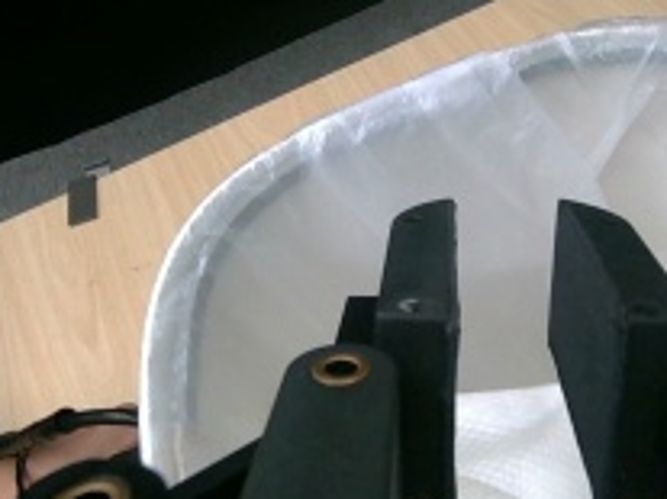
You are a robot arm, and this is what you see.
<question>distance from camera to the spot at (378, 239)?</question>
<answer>23.6 centimeters</answer>
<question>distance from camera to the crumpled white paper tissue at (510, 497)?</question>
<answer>28.4 centimeters</answer>
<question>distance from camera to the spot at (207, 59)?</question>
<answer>135.5 centimeters</answer>
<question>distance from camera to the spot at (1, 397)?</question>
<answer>48.4 centimeters</answer>
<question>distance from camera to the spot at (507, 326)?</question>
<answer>26.5 centimeters</answer>
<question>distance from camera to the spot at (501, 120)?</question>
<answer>22.0 centimeters</answer>
